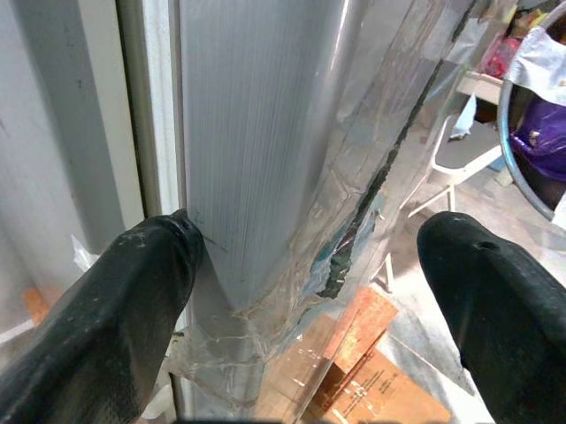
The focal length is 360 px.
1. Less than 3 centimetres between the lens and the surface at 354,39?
No.
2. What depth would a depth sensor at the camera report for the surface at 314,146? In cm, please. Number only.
6.9
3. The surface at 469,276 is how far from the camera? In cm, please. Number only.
7.8
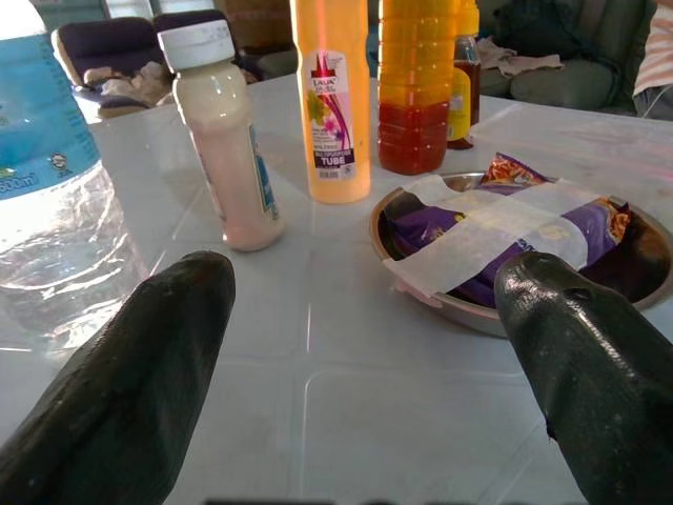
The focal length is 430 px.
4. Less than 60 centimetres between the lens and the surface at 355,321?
Yes.
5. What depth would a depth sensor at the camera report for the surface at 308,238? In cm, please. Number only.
31.7
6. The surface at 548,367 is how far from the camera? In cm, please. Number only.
7.8
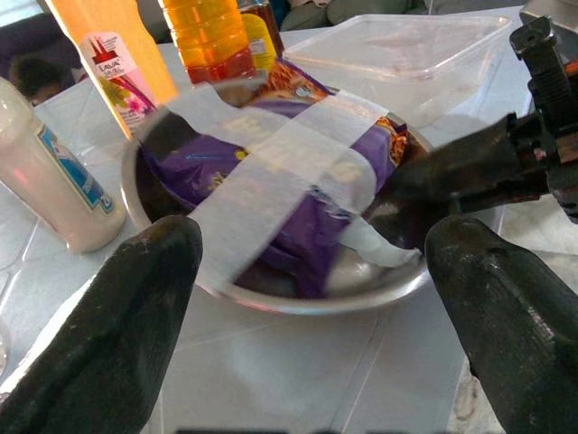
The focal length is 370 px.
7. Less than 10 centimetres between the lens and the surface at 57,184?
No.
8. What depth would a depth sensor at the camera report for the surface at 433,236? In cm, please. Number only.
9.4
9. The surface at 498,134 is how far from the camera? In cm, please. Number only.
14.8
